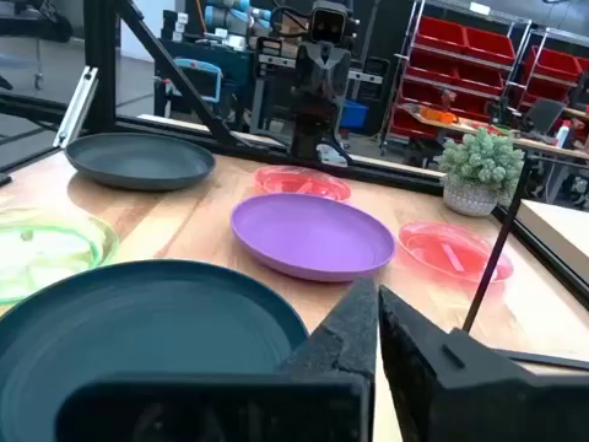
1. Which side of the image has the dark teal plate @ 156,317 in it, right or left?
Left.
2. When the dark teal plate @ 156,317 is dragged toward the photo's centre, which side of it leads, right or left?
Right.
